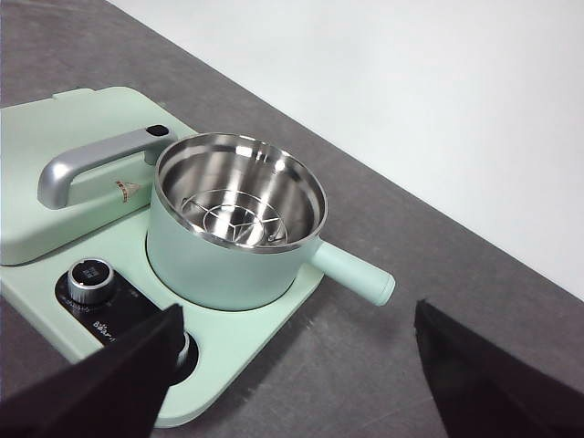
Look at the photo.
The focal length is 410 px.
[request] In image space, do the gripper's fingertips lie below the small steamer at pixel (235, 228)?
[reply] yes
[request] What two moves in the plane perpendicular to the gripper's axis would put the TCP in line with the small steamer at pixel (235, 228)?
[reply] left by 6.2 cm and down by 8.2 cm
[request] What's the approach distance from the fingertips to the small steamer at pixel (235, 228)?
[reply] 26.3 cm
